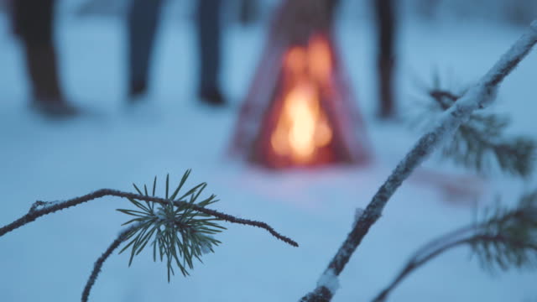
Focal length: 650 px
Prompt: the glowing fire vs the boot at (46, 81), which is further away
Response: The boot

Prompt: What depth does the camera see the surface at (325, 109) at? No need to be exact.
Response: 257 cm

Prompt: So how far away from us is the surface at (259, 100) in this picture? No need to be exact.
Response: 253 cm

